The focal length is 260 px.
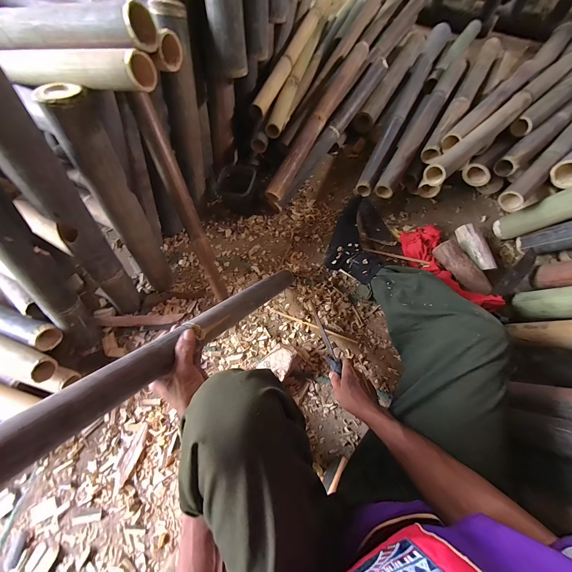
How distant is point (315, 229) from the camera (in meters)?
0.854

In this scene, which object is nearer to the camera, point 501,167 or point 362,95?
point 501,167

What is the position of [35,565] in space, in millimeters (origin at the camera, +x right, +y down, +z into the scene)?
(-523, 583, 542)

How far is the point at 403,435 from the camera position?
16.84 inches

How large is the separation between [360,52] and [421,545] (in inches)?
50.35

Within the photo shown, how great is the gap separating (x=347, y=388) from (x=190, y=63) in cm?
80.8

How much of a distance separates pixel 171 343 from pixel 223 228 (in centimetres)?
55.5

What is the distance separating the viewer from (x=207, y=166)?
0.820 meters

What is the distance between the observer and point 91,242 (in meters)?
0.545

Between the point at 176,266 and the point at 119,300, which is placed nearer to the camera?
the point at 119,300

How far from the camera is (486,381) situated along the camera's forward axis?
41.2 cm

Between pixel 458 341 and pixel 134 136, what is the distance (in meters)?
0.854

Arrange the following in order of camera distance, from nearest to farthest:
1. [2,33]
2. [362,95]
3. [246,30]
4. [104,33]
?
[104,33]
[2,33]
[246,30]
[362,95]

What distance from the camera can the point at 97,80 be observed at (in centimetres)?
40.6

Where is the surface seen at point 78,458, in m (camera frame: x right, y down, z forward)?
(-0.495, 0.412, 0.622)

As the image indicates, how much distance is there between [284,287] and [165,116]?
1.780 feet

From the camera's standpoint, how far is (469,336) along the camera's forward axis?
46.2 cm

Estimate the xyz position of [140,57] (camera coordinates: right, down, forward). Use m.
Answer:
(-0.210, -0.330, 0.375)

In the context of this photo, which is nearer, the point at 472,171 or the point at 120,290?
the point at 120,290

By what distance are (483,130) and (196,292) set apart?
87.7cm

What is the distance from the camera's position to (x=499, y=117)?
0.673 meters

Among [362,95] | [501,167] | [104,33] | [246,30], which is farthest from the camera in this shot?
[362,95]

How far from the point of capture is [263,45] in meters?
0.654
